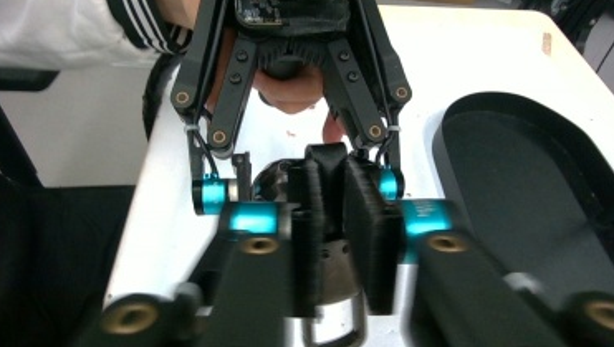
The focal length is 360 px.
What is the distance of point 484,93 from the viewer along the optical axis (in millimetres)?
406

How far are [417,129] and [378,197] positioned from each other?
1.115ft

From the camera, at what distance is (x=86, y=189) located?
514mm

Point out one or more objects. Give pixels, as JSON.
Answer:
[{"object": "metal ring", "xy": [336, 337]}]

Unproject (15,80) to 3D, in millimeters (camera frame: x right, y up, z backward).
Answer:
(-338, 109, -402)

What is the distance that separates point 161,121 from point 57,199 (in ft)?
0.738

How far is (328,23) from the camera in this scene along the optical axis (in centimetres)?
17.1

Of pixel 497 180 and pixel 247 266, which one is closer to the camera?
pixel 247 266

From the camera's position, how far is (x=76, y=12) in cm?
25.7

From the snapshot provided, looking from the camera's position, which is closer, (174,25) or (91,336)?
(91,336)

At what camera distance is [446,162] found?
35.2 cm

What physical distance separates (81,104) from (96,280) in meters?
1.170

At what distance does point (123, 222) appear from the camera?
0.475 metres

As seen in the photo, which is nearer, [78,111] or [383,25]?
[383,25]

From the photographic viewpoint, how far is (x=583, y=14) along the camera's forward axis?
1.350m

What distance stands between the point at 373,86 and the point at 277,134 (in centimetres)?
22.1

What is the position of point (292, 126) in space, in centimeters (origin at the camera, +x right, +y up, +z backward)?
(-1.7, 5.2, -39.4)

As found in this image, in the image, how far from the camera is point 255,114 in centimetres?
40.0
